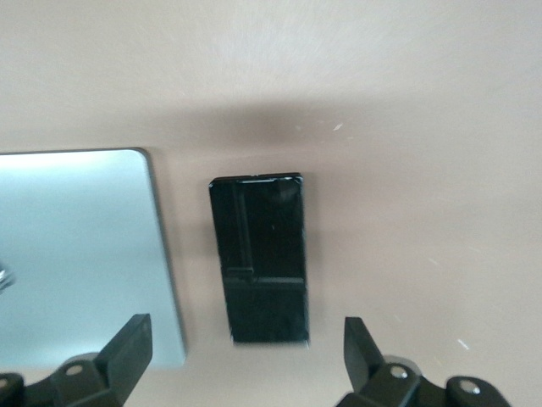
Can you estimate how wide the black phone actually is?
6.8 centimetres.
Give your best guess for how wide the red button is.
There isn't a red button in this view.
